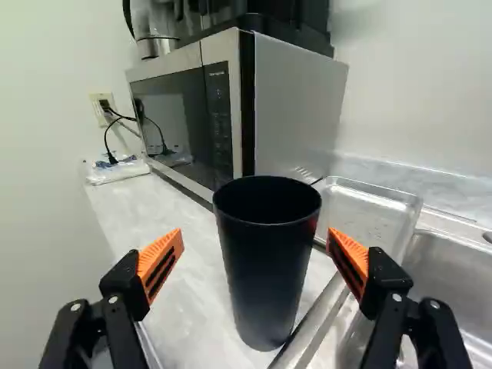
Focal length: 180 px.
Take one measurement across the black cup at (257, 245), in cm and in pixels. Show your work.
Physical size ≈ 17.2 cm
Endpoints: (238, 333), (272, 176)
Size in pixels = √((272 − 238)² + (333 − 176)²) = 161 px
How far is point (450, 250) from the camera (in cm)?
35.9
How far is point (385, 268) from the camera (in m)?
0.117
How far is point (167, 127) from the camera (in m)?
0.455
